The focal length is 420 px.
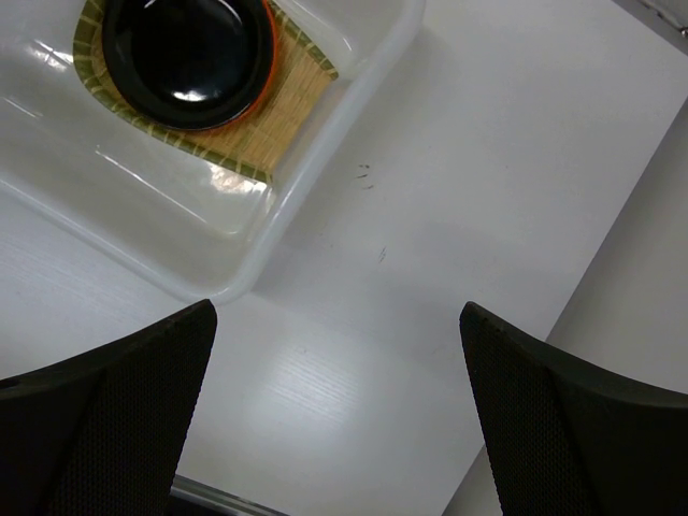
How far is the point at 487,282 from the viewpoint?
49.1cm

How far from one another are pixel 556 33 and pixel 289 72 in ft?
0.970

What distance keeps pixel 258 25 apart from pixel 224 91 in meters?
0.065

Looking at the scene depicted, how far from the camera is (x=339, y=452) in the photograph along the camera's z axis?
1.647 ft

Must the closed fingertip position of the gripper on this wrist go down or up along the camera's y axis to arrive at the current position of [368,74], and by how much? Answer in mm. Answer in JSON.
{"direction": "up", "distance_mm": 153}

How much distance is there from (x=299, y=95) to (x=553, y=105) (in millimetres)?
283

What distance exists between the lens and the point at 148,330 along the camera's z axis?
0.113 metres

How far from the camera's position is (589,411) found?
6.6 cm

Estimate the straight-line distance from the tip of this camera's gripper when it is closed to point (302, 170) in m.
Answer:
0.189

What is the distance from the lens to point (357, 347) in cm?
48.3

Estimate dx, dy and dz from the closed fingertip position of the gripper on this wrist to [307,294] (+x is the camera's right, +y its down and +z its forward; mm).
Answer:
(-44, 24, 317)

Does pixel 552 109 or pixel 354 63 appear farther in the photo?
pixel 552 109

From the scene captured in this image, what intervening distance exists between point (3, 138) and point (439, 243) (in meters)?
0.439

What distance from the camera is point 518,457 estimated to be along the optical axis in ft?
0.312

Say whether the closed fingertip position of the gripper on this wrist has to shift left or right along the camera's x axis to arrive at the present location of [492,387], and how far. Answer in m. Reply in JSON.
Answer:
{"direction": "right", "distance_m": 0.043}

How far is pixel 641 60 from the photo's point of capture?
1.549 feet

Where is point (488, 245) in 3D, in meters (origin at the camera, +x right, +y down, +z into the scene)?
(0.155, -0.011, 0.484)

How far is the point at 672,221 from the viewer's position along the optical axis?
1.573 ft

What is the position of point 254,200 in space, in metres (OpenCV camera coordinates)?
(-0.103, -0.057, 0.437)

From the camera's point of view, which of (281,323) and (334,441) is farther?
(334,441)

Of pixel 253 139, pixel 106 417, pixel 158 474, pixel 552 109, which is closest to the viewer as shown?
pixel 106 417

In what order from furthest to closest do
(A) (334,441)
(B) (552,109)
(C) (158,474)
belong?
(A) (334,441), (B) (552,109), (C) (158,474)

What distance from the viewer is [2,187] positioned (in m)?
0.300

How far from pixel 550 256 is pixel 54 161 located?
53.6 centimetres

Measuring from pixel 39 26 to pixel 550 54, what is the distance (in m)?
0.513

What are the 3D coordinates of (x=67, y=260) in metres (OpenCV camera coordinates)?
(-0.293, 0.006, 0.427)

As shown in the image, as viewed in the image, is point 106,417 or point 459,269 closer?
point 106,417
